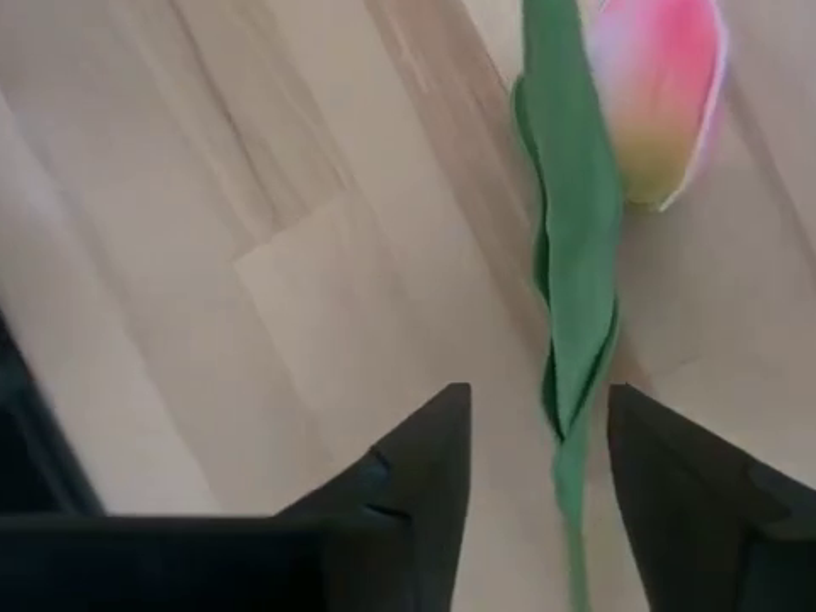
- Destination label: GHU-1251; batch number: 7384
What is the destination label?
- GHU-1251
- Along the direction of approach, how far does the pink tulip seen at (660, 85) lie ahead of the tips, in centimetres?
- 1.8 centimetres.
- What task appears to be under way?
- The gripper seems to be about to pick up the flower.
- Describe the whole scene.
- A pink and yellow tulip with a green stem and leaves lies on a pale wood-plank surface. Two dark gripper fingers reach in from the bottom edge, on either side of the stem. Something dark is partly visible at the lower left.
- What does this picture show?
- A close view from above of an artificial-looking flower with green leaves on a light wooden surface, with dark gripper fingers in front.
